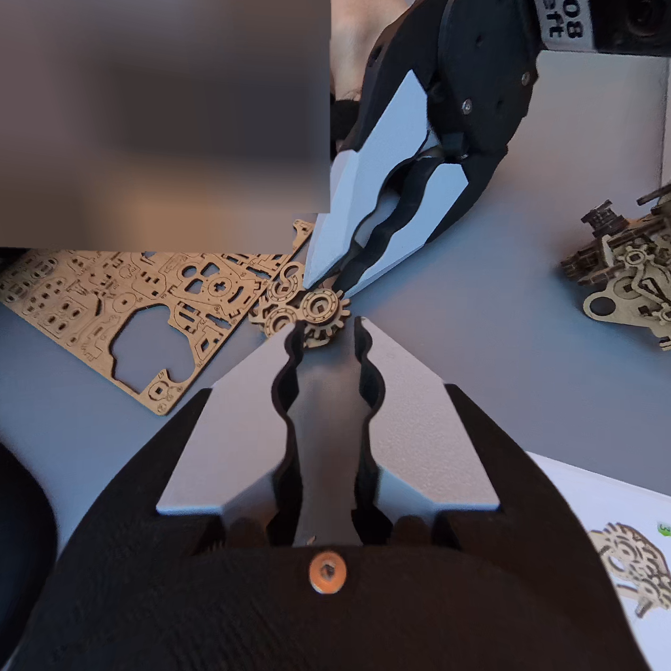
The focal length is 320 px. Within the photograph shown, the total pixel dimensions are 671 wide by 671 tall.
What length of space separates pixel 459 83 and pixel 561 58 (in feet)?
0.753

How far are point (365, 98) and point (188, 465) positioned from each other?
0.506 ft

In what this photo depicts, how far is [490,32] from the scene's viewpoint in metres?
0.151

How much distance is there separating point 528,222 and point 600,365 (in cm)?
9.9

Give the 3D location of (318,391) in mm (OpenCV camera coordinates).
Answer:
(-9, 30, 165)

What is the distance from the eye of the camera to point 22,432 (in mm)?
169

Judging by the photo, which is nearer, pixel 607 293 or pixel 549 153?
pixel 607 293

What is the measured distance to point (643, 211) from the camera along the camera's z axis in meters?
0.201

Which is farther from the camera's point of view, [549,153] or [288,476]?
[549,153]

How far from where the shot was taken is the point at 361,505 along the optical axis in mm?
136

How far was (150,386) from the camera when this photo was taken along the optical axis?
173 millimetres

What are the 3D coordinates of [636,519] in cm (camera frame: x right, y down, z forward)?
(12.0, 7.4, 12.5)

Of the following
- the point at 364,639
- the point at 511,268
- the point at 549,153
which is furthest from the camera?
the point at 549,153

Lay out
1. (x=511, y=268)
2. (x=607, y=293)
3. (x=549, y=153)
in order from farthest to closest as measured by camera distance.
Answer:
1. (x=549, y=153)
2. (x=511, y=268)
3. (x=607, y=293)

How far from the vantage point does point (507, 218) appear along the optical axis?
0.209m

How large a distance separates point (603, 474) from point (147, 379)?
0.227 metres

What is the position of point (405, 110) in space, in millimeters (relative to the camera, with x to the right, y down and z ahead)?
(31, -99, 148)

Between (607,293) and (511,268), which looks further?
(511,268)

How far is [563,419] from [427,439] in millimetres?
109

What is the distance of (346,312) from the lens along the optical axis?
16.1 cm

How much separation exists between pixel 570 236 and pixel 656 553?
0.538 ft

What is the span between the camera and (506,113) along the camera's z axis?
17.3 centimetres

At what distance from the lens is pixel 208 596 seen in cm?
4.5
